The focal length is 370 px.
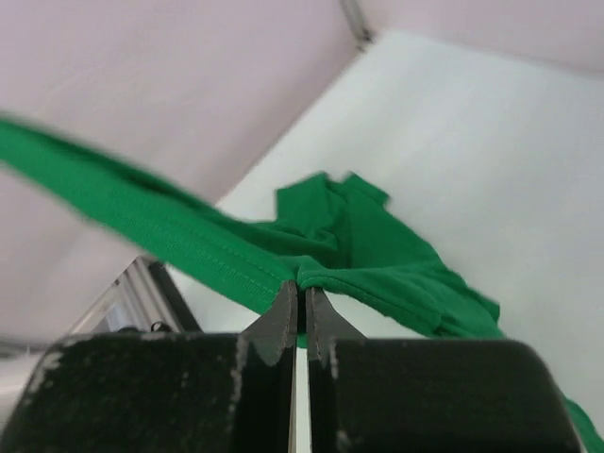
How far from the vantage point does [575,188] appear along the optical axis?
1.464 feet

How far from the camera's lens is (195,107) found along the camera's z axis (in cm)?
74.5

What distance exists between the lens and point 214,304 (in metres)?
0.664

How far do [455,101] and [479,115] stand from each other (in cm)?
5.3

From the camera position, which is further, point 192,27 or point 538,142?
point 192,27

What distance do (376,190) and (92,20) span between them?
1.740 ft

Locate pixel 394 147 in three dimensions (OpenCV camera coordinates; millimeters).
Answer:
(175, -151, 605)

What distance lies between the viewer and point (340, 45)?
83.3 cm

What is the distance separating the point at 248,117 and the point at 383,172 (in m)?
0.388

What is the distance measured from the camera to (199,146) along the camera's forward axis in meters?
0.797

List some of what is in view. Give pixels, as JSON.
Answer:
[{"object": "hem", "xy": [302, 274]}]

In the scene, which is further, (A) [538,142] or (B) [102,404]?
(A) [538,142]

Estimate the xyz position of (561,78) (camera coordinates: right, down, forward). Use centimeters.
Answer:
(40.4, -23.6, 50.9)

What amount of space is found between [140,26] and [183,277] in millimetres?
466

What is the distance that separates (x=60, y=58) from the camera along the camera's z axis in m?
0.571

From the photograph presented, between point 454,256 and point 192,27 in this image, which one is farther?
point 192,27

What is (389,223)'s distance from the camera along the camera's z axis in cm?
52.7

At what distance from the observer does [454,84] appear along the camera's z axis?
0.596m
